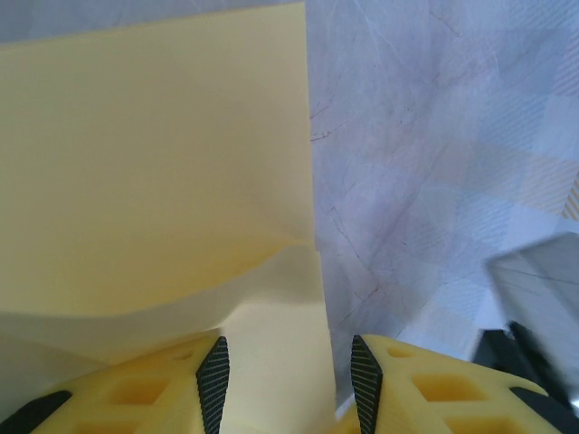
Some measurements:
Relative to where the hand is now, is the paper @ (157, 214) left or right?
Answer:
left
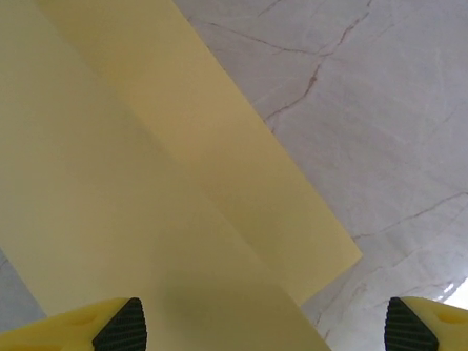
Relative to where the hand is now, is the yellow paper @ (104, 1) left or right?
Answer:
left
